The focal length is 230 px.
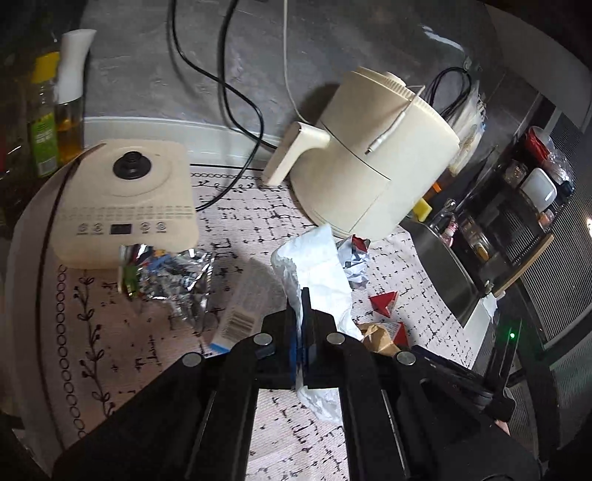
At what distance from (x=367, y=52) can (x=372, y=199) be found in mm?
320

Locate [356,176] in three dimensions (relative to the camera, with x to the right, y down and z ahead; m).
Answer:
(0.084, -0.084, 0.298)

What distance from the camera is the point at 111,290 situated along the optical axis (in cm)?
16.1

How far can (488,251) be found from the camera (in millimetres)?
575

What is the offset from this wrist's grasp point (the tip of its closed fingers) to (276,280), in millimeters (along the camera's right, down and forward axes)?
(-20, 10, 103)

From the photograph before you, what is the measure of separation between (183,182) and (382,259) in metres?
0.35

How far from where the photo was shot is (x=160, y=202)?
0.734 ft

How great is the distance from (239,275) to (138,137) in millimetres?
289

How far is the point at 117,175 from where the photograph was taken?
21.1cm

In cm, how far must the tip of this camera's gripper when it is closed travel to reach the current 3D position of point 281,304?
9.2

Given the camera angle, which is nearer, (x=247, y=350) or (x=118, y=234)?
(x=247, y=350)

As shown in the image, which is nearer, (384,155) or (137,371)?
(137,371)

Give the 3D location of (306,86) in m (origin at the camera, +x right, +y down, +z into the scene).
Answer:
(0.021, -0.286, 0.361)

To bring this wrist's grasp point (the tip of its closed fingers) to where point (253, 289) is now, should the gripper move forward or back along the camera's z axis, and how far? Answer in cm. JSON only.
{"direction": "forward", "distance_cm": 8.6}

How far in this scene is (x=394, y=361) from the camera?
6.5cm

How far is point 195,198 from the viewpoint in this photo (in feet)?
0.96

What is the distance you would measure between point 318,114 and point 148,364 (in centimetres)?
49.1

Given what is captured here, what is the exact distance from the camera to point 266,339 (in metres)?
0.08

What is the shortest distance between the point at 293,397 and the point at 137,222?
0.23m

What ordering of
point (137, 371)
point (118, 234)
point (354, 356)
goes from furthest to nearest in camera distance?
point (118, 234), point (137, 371), point (354, 356)

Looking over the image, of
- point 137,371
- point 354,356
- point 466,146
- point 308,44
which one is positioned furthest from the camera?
point 466,146

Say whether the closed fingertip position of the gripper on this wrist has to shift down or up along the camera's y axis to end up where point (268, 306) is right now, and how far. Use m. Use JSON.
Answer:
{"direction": "down", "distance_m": 0.031}

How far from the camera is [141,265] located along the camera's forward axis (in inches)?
6.16

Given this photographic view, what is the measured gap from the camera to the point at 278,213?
1.143 ft

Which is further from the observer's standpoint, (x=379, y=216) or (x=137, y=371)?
(x=379, y=216)

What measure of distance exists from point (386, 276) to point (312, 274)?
0.28m

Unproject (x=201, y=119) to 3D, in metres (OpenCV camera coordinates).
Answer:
(-0.164, -0.205, 0.335)
